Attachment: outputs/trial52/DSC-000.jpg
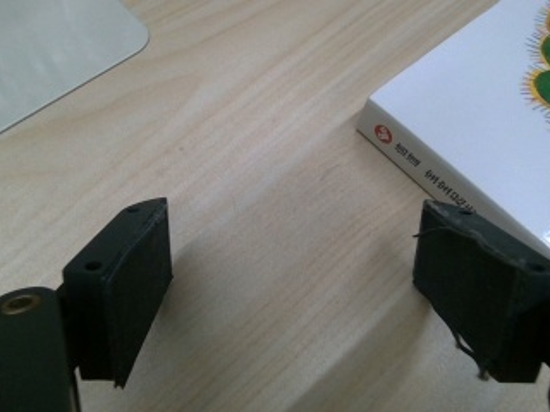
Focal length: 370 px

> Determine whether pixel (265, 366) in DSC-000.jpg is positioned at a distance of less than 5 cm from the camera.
nope
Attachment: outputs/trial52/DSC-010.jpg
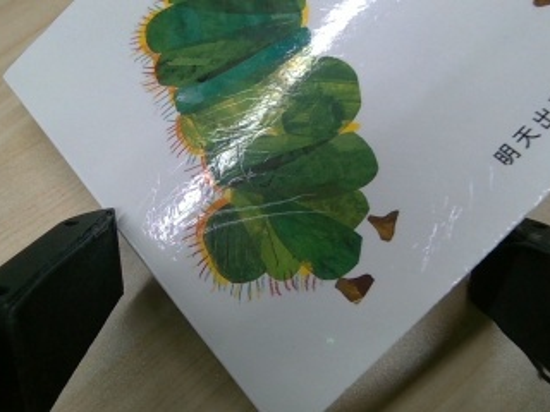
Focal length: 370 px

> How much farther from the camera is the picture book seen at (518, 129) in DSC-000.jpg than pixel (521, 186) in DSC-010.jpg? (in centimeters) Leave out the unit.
3.8
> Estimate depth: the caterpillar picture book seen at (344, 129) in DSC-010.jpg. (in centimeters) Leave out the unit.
8.5
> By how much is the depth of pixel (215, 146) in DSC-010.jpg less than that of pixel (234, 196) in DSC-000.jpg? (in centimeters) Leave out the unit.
2.6
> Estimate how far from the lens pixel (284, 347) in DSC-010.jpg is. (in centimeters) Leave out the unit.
6.8
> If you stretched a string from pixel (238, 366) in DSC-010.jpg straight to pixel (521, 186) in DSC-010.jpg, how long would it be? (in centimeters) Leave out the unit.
6.4
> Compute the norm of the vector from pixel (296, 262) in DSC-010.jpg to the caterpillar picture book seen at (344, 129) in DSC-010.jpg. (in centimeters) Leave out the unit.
3.2
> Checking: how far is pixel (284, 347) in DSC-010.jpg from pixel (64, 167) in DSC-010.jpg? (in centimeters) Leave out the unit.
9.3
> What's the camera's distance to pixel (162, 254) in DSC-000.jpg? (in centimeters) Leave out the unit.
8.5
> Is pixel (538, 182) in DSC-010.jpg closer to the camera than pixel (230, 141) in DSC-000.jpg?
yep
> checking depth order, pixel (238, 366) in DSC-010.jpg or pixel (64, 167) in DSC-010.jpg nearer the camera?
pixel (238, 366) in DSC-010.jpg
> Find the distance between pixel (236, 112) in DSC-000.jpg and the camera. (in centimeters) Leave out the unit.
13.0
